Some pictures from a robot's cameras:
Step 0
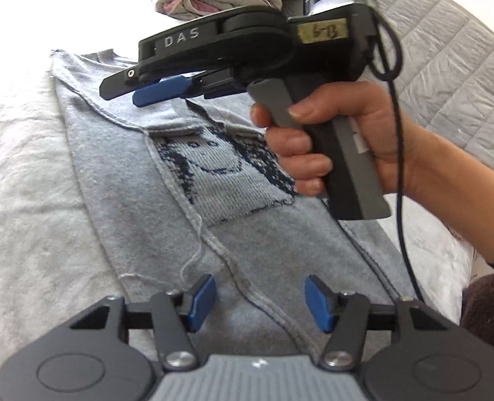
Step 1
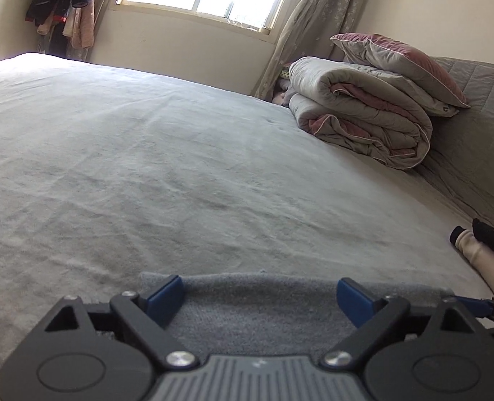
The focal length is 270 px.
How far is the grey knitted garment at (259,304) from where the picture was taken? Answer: 15.2 cm
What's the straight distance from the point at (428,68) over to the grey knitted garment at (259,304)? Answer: 95.1 cm
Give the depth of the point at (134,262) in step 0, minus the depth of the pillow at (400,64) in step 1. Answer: -57.5 cm
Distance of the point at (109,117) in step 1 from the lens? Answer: 38.9 cm
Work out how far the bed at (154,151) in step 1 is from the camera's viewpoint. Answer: 32.3 cm
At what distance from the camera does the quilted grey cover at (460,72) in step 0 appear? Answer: 59.2 cm
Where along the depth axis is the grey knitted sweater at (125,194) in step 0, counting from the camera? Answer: 16.9 cm
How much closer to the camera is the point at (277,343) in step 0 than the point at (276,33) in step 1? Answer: 176.1 cm
